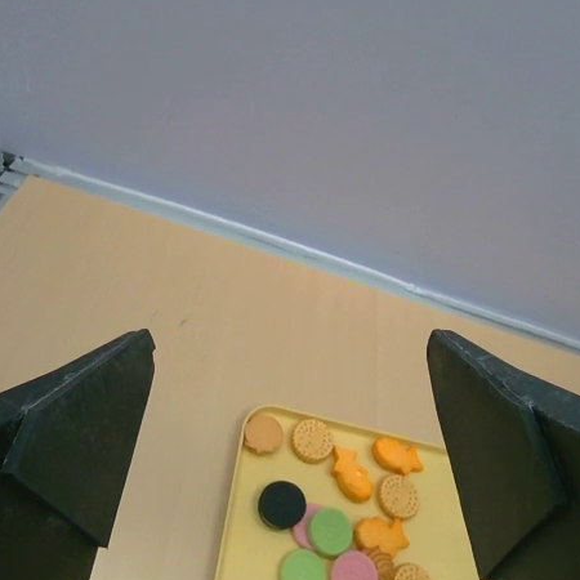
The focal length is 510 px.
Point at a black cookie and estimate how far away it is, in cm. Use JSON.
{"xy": [282, 503], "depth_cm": 49.2}
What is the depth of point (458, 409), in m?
0.125
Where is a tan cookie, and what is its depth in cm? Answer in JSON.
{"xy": [397, 495], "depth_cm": 54.4}
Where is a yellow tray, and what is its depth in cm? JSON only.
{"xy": [253, 548], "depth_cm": 46.9}
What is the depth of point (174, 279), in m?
0.640
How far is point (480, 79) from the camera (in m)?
0.560
